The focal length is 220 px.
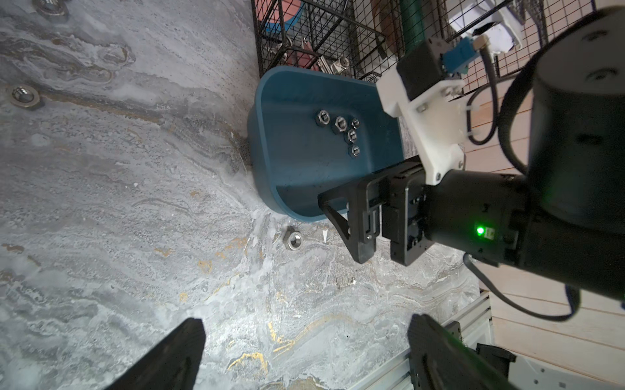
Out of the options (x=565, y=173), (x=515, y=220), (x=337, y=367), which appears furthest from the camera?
(x=337, y=367)

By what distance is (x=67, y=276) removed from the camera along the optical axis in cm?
17.9

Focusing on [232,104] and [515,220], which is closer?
[515,220]

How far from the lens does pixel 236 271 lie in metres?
0.25

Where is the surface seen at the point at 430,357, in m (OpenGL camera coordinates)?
(0.046, -0.055, -0.081)

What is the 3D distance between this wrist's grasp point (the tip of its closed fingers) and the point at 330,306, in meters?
0.25

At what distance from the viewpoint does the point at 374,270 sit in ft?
1.25

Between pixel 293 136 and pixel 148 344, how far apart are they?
26.6 cm

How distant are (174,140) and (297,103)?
0.16m

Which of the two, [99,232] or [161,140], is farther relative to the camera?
[161,140]

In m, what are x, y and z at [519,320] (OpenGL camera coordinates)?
(0.579, -0.308, -0.594)

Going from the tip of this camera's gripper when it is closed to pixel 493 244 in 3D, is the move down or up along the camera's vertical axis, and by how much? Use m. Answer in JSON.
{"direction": "up", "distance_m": 0.025}

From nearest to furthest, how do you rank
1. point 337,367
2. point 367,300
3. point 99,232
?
point 99,232 → point 337,367 → point 367,300

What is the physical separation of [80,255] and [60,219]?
0.105ft

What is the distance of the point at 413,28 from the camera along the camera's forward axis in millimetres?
298

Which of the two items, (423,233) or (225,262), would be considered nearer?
(423,233)

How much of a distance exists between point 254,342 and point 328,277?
4.88 inches

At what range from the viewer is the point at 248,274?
26.0 cm

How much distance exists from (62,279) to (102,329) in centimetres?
5.1

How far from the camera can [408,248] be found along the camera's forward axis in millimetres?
152

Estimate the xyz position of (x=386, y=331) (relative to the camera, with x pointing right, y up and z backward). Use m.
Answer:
(0.141, -0.218, -0.385)

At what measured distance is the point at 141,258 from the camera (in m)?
0.21

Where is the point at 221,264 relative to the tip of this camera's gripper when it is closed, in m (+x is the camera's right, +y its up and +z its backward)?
(-0.095, -0.017, -0.149)

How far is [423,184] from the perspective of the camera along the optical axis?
15.9 centimetres

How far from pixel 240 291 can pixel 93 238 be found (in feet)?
0.47

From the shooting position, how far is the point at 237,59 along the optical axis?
0.28 metres

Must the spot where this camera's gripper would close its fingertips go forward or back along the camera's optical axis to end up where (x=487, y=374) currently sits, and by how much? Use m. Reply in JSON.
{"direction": "back", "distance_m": 0.035}
